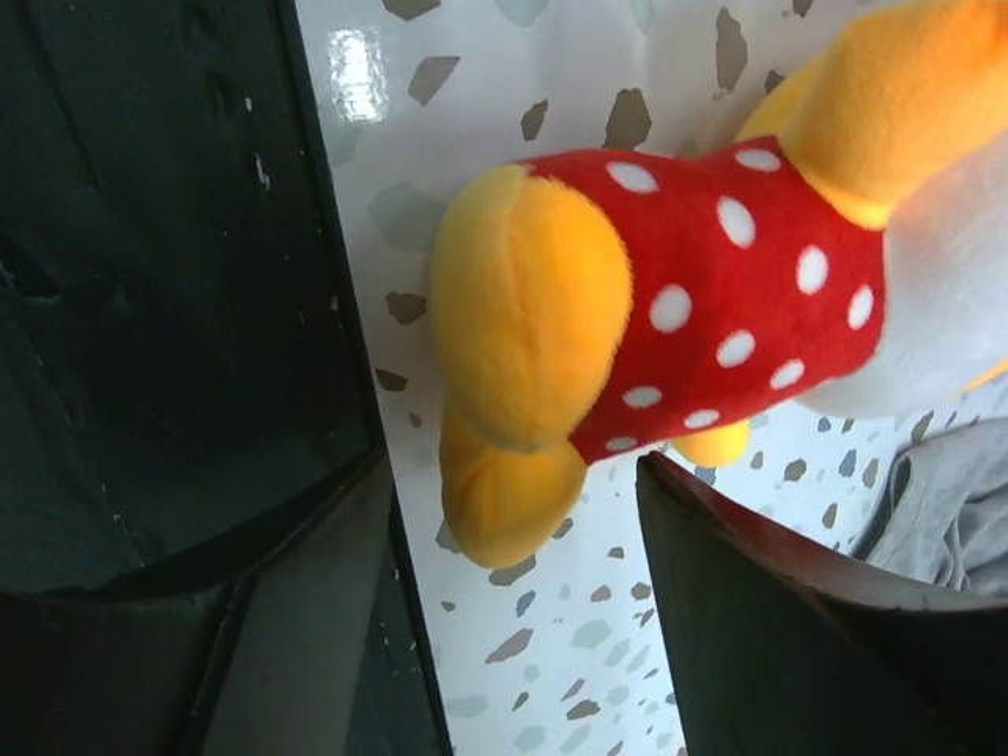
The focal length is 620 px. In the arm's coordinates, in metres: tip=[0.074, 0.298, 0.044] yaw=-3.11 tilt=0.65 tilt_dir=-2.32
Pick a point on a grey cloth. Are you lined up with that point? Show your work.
Grey cloth: at (942, 526)
Where the gripper would land if lowered straight down: (510, 462)
Offset right in the picture ≈ 0.296 m
Offset up in the picture ≈ -0.143 m
Picture right, in the arm's axes = (cos(yaw), sin(yaw)) = (cos(-3.11), sin(-3.11)) = (-1.000, -0.032)
Picture up, in the arm's axes = (-sin(yaw), cos(yaw)) = (0.032, -1.000)
Move = offset right × picture right + offset up × picture up = 0.296 × (-1.000, -0.032) + (-0.143) × (0.032, -1.000) = (-0.301, 0.134) m
Goal = tip + move = (0.074, 0.298) + (-0.301, 0.134) = (-0.227, 0.432) m
Length of the move = √((-0.301)² + 0.134²) = 0.329 m
Lined up (within 0.02 m)? 0.329 ≥ 0.02, so no
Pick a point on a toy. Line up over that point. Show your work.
Toy: at (627, 300)
Where the gripper would land if lowered straight down: (510, 462)
Offset right in the picture ≈ 0.003 m
Offset up in the picture ≈ 0.049 m
Picture right, in the arm's axes = (cos(yaw), sin(yaw)) = (cos(-3.11), sin(-3.11)) = (-1.000, -0.032)
Picture up, in the arm's axes = (-sin(yaw), cos(yaw)) = (0.032, -1.000)
Move = offset right × picture right + offset up × picture up = 0.003 × (-1.000, -0.032) + 0.049 × (0.032, -1.000) = (-0.001, -0.049) m
Goal = tip + move = (0.074, 0.298) + (-0.001, -0.049) = (0.073, 0.249) m
Length of the move = √((-0.001)² + (-0.049)²) = 0.049 m
Lined up to begin with (within 0.02 m)? 0.049 ≥ 0.02, so no
